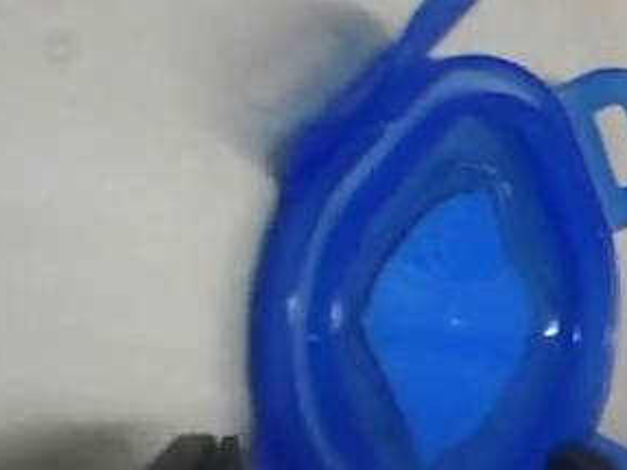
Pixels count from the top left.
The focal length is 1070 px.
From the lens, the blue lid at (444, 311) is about 17 cm away.
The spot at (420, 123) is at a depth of 16 cm.
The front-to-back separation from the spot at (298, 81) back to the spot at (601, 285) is 4 cm.
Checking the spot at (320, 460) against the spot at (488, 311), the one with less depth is the spot at (320, 460).
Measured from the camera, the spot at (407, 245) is 17 cm away.
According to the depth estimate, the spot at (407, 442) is 17 cm from the camera.
